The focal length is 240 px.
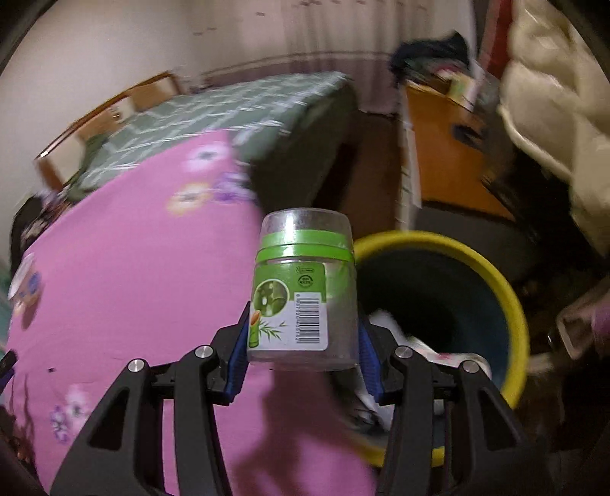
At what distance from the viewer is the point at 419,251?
235 millimetres

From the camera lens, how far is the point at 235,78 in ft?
7.92

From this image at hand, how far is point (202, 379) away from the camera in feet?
0.20

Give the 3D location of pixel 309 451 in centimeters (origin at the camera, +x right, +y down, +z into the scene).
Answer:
(0.4, 11.0, 9.3)

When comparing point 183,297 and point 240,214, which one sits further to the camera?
point 240,214

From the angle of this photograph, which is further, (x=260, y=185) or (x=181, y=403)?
(x=260, y=185)

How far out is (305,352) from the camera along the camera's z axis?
0.252 feet

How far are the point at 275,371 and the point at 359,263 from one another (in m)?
0.14

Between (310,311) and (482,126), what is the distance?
1208 mm

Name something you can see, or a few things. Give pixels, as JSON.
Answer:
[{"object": "yellow-rimmed bin", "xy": [504, 285]}, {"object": "clear plastic jar", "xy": [305, 290]}]

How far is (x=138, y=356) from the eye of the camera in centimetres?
13.5

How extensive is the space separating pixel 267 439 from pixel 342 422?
0.148 feet

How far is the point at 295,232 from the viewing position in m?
0.10

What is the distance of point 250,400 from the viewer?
0.11 metres

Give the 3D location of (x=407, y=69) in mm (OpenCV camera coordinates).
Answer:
(857, -1469, 1347)

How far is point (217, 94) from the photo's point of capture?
1.71 meters

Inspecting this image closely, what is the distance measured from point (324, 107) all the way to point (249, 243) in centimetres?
121.1

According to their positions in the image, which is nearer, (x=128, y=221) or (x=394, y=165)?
(x=128, y=221)
